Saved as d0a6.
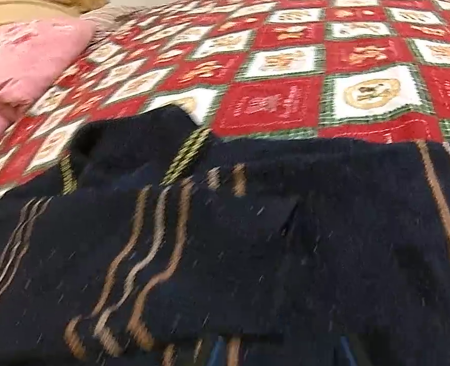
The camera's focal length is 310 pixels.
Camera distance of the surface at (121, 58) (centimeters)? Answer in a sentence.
The distance between the lens and the surface at (121, 58) is 59.5 cm.
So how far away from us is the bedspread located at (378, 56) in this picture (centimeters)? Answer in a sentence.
As far as I can tell, the bedspread located at (378, 56) is 29.1 cm from the camera.
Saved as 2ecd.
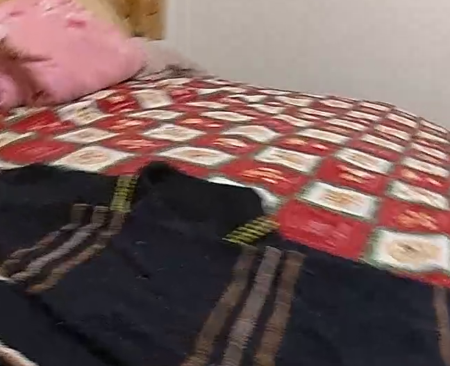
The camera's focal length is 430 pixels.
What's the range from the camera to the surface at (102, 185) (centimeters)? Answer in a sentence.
The camera is separated from the surface at (102, 185) by 39.6 cm.
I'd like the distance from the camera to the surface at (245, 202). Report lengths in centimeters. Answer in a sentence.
The surface at (245, 202) lies at roughly 36.3 cm from the camera.
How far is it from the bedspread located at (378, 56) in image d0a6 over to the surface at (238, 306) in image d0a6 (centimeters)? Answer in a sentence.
The segment joining the bedspread located at (378, 56) in image d0a6 and the surface at (238, 306) in image d0a6 has a length of 29.5 cm.
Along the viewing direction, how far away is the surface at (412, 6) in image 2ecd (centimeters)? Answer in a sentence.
In camera coordinates, the surface at (412, 6) in image 2ecd has a depth of 170.5 cm.
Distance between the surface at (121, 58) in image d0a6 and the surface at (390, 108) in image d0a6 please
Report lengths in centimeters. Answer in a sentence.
The distance from the surface at (121, 58) in image d0a6 to the surface at (390, 108) in image d0a6 is 54.7 cm.
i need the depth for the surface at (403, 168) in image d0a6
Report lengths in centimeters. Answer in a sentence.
The camera is separated from the surface at (403, 168) in image d0a6 by 14.4 cm.
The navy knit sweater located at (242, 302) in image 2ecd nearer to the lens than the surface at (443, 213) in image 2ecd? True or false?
true
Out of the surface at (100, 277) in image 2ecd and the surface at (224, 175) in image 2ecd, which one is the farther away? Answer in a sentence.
Between the surface at (100, 277) in image 2ecd and the surface at (224, 175) in image 2ecd, the object deeper in the scene is the surface at (224, 175) in image 2ecd.
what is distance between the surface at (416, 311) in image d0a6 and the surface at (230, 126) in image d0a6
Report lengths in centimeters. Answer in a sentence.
The distance separating the surface at (416, 311) in image d0a6 and the surface at (230, 126) in image d0a6 is roughly 21.3 cm.
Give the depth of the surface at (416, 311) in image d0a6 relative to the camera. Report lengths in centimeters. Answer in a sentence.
The estimated depth of the surface at (416, 311) in image d0a6 from the camera is 9.6 cm.
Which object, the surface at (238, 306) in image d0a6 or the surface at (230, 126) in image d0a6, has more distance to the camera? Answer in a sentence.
Out of the surface at (238, 306) in image d0a6 and the surface at (230, 126) in image d0a6, the one further from the camera is the surface at (230, 126) in image d0a6.
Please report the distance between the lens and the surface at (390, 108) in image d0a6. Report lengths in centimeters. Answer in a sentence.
The camera is separated from the surface at (390, 108) in image d0a6 by 22.0 cm.
